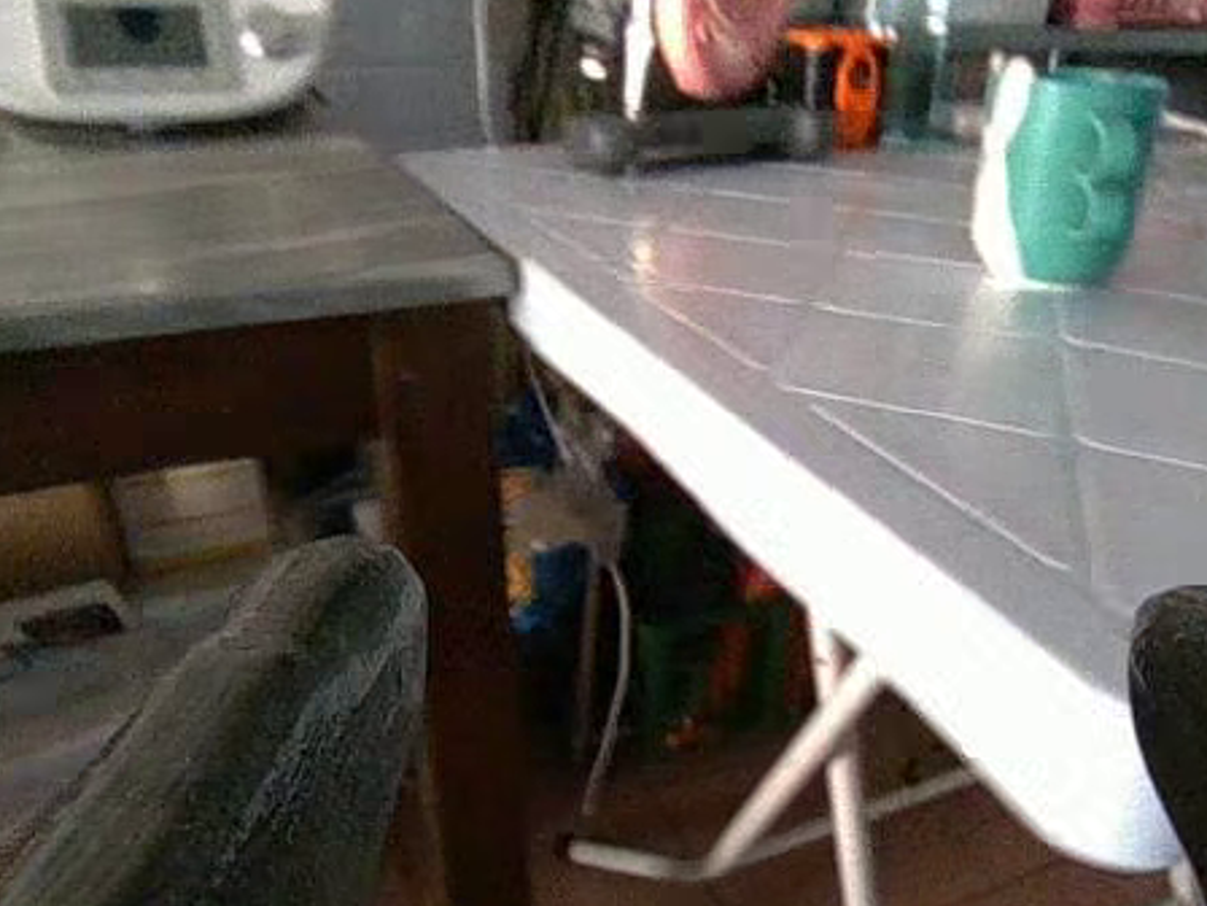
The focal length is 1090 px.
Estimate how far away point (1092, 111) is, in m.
0.461
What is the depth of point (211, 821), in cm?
6.2
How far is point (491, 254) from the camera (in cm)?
54.6
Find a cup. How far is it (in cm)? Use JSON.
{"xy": [1065, 165], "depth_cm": 47.5}
